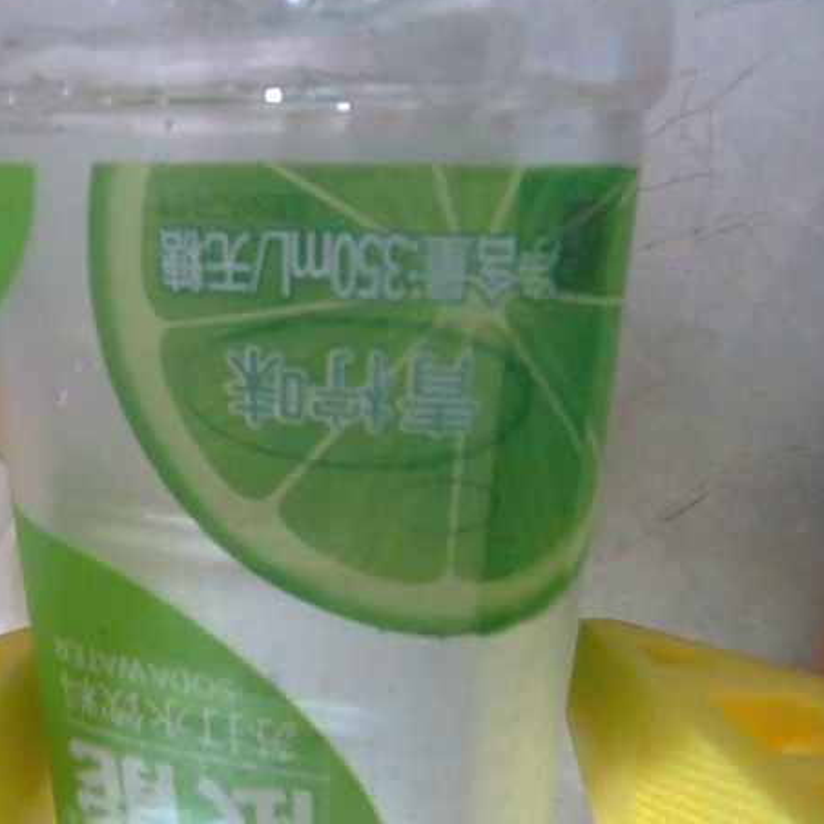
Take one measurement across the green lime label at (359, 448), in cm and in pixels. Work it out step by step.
Real size ≈ 3.4 cm
Edges: (357, 618), (363, 166)
Size in the image = sqrt((363 - 357)^2 + (618 - 166)^2) = 452 px
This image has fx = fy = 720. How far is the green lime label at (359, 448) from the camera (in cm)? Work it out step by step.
Depth = focal length * real size / size in the image = 720 * 3.4 / 452 = 5.4 cm
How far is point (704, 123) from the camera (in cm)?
8.8
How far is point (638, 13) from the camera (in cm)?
8.6
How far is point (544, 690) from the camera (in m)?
0.062
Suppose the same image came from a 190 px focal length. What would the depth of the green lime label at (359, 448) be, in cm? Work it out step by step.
Depth = focal length * real size / size in the image = 190 * 3.4 / 452 = 1.4 cm
